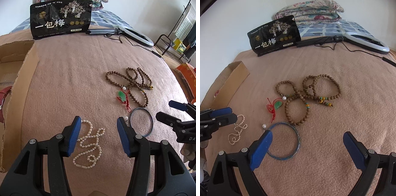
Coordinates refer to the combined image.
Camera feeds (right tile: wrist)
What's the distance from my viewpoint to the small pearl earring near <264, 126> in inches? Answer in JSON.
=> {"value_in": 6.7}
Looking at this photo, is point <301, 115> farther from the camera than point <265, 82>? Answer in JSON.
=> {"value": false}
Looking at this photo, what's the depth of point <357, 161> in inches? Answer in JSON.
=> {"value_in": 2.3}
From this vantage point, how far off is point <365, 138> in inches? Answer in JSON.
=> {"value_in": 4.4}
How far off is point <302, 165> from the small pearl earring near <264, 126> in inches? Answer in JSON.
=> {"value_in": 4.1}
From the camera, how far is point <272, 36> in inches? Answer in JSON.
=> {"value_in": 13.6}
